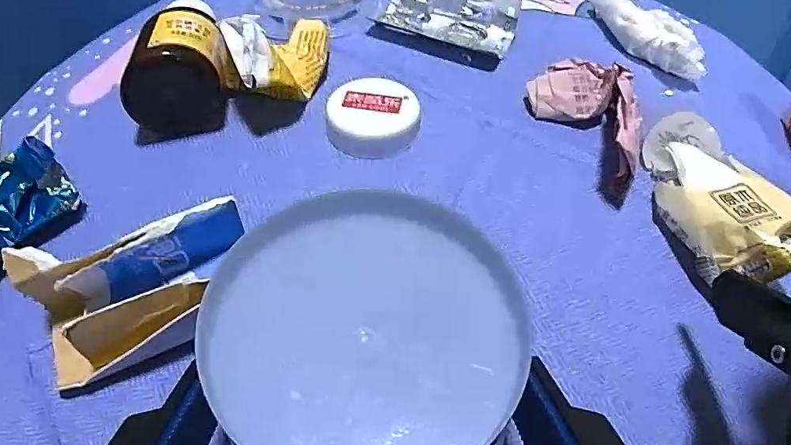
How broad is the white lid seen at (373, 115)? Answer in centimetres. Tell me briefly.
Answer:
The estimated width of the white lid seen at (373, 115) is 3.8 cm.
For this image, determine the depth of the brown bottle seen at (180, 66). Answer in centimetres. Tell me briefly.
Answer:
Measured from the camera, the brown bottle seen at (180, 66) is 17.4 cm away.
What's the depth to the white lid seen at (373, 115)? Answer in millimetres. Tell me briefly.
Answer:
The camera is separated from the white lid seen at (373, 115) by 189 mm.
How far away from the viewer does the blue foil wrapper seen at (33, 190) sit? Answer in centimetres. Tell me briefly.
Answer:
The blue foil wrapper seen at (33, 190) is at a depth of 16.7 cm.
